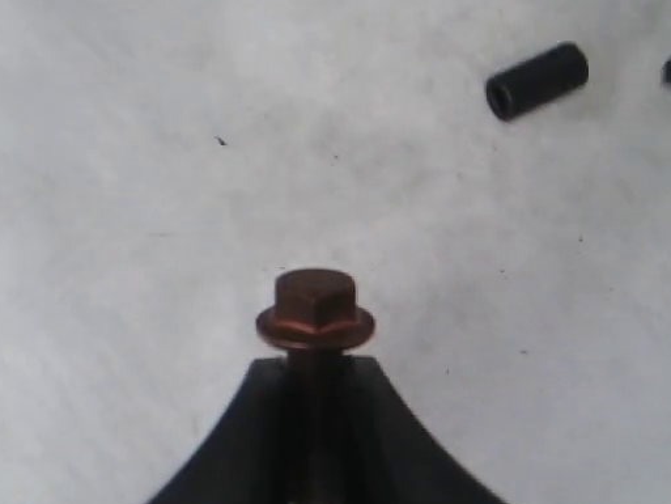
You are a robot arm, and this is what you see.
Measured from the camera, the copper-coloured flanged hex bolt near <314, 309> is 10.1 cm away.
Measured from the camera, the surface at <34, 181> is 25.1 cm away.
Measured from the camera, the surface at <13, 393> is 24.5 cm away.
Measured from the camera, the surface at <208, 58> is 26.5 cm away.
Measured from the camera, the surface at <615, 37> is 29.7 cm away.
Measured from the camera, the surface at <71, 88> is 25.5 cm away.
